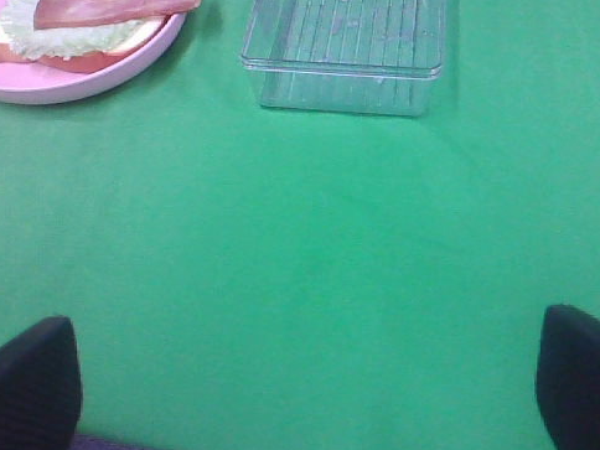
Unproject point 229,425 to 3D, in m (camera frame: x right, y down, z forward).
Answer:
(-0.035, 0.100, 0.316)

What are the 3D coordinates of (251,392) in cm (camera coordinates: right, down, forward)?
(-2.5, 8.6, 32.4)

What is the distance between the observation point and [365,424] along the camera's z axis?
0.31 metres

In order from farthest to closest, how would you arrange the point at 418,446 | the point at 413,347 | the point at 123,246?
the point at 123,246 > the point at 413,347 > the point at 418,446

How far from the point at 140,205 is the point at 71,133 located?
0.277 feet

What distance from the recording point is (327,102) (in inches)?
16.29

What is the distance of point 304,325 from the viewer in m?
0.34

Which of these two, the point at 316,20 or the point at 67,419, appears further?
the point at 316,20

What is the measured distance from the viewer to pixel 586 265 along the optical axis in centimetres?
34.7

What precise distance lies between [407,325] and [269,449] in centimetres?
9.5

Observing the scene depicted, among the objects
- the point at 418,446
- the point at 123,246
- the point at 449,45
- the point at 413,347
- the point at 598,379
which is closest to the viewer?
the point at 598,379

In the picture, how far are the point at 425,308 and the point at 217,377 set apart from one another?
4.62 inches

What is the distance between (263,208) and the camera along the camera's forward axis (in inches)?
15.06

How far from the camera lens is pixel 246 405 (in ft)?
1.05

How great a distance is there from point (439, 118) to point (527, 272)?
120 mm

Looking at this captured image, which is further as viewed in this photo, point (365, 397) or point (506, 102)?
point (506, 102)

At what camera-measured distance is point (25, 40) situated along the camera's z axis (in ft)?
1.42

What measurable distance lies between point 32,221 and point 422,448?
0.26 metres

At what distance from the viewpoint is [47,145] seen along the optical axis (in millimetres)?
421

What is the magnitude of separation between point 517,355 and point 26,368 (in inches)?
10.88

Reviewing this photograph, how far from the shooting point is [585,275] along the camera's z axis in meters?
0.34

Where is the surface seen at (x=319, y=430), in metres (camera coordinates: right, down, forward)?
(0.009, 0.101, 0.312)
